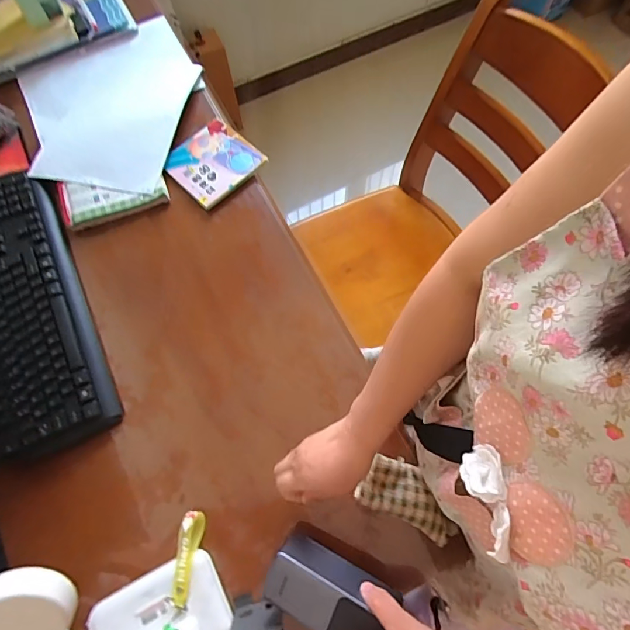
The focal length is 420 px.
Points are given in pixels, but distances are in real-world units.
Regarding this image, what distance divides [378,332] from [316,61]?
55.22 inches

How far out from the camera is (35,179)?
0.691m

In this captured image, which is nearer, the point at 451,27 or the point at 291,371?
the point at 291,371

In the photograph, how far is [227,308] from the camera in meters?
0.620

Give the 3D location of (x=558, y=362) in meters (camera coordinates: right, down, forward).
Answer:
(0.125, 0.024, 0.213)

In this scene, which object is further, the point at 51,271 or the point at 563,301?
the point at 51,271

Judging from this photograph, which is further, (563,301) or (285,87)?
(285,87)

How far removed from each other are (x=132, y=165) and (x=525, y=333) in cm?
69.5

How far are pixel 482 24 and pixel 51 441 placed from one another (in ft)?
3.068

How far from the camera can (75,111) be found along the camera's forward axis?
2.503ft

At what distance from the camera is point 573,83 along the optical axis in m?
0.688

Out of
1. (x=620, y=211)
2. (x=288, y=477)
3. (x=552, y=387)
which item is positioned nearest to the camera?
(x=620, y=211)

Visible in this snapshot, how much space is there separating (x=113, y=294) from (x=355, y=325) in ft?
1.742

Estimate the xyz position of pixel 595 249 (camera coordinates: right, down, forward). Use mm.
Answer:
(140, -33, 209)

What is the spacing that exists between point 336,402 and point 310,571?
7.86 inches

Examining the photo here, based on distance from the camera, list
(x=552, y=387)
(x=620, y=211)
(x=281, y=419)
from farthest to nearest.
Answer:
(x=281, y=419)
(x=552, y=387)
(x=620, y=211)

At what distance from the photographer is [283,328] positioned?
59.7 centimetres

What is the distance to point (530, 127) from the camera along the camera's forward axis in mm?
762

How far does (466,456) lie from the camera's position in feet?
0.935

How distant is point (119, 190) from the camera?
67.6cm

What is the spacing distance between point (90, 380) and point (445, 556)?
511 mm

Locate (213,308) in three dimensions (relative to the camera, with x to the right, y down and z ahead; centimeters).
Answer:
(-15.1, -0.9, 62.0)

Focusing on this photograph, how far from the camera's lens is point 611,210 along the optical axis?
0.642 ft
